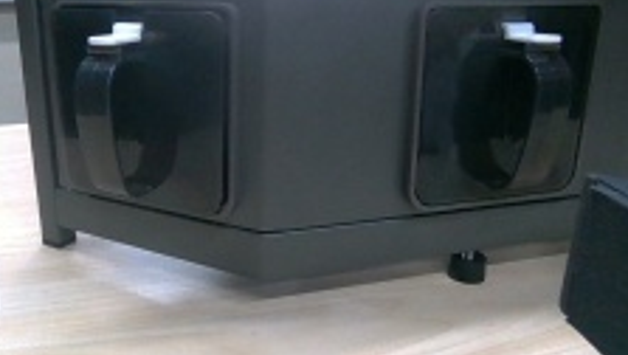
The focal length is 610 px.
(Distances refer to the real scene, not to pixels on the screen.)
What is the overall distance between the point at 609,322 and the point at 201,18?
178mm

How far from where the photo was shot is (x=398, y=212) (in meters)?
0.276

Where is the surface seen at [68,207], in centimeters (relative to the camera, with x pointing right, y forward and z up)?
(-12.1, 29.0, -1.5)

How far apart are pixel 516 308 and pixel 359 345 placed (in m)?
0.079

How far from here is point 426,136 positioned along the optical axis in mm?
269

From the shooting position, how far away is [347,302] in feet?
0.870

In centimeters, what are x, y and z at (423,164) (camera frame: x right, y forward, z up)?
(4.6, 27.3, 0.6)

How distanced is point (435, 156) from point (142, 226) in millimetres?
134

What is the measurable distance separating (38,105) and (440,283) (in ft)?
0.683

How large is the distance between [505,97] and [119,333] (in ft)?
0.592

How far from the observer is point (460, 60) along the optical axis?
0.867 ft

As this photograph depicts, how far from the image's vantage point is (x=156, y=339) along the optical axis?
0.745 feet

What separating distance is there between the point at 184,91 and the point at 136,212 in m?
0.066

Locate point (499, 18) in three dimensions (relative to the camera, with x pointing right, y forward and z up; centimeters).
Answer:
(7.5, 26.4, 6.6)

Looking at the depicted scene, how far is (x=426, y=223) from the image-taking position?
11.19 inches

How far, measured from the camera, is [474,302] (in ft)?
0.903

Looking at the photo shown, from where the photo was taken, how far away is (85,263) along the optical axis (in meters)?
0.282

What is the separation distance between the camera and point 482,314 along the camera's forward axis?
267 millimetres
